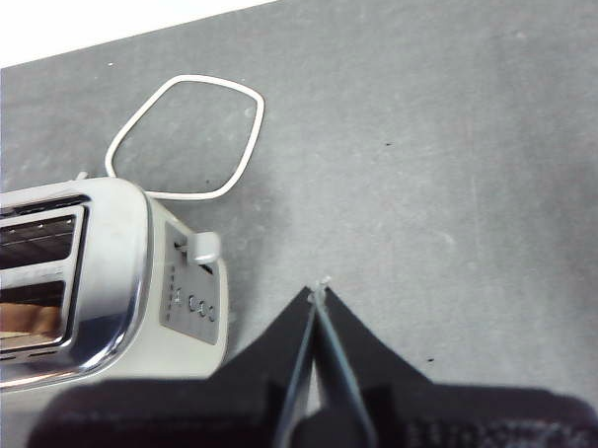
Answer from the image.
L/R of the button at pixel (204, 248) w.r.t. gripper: left
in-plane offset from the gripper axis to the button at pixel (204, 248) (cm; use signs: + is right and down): (-9.3, 8.3)
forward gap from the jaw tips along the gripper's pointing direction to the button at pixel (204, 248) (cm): 20.2
